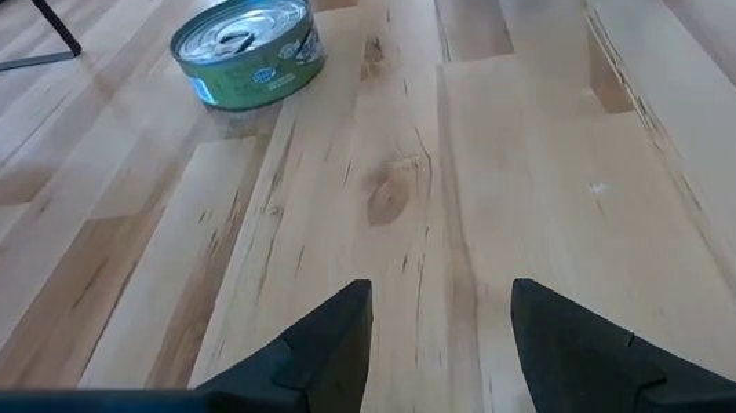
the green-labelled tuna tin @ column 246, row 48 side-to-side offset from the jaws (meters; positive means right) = -0.10
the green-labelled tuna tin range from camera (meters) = 0.24
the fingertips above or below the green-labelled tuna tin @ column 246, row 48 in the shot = below
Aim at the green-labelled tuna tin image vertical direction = up
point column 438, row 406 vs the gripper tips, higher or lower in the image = lower
